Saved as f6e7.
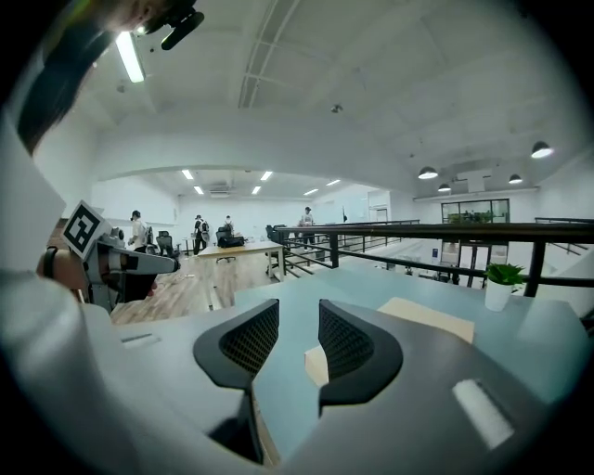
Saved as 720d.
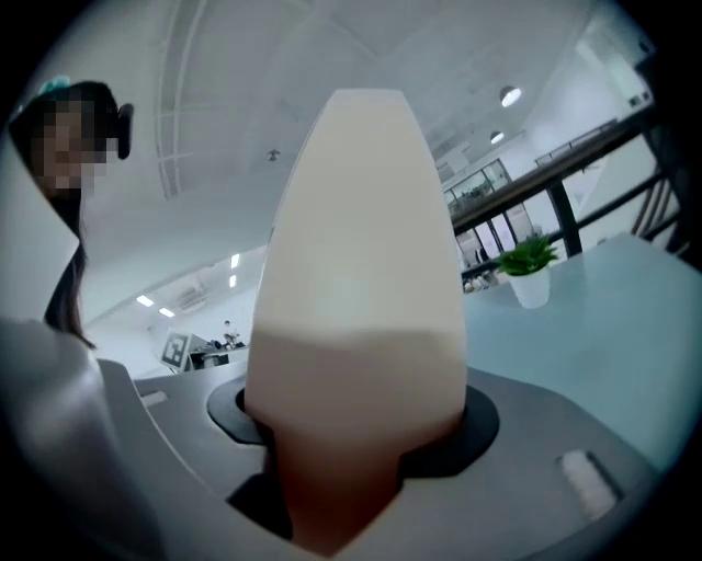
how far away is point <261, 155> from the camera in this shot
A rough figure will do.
Roughly 2.0 meters from the viewpoint.
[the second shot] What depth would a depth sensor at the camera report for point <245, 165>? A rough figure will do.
Approximately 2.0 meters.
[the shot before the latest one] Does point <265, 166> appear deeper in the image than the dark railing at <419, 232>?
Yes.
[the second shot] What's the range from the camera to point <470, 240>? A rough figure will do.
It's roughly 5.5 meters from the lens.
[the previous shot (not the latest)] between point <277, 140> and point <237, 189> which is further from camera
That's point <237, 189>.
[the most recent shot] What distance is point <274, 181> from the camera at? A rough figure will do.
Maybe 2.5 meters.
